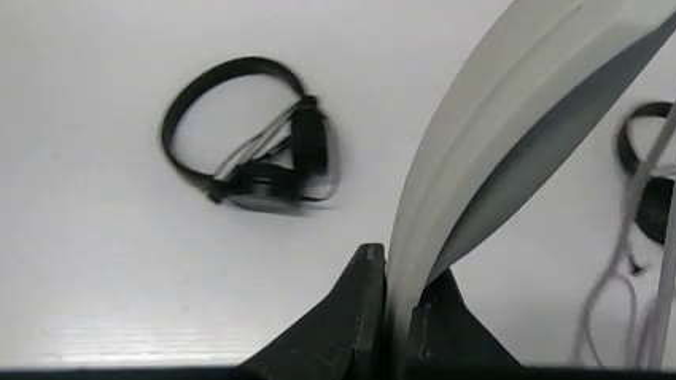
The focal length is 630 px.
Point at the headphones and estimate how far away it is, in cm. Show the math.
Pixel: (248, 178)
Edge pixels: (161, 145), (327, 127)
Apparent size = √((327 - 161)² + (145 - 127)²) = 167 px
True size ≈ 16.0 cm
Depth = focal length · true size / apparent size = 630 · 16.0 / 167 = 60.4 cm
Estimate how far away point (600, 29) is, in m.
0.091
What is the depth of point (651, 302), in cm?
64.9
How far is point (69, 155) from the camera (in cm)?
59.5
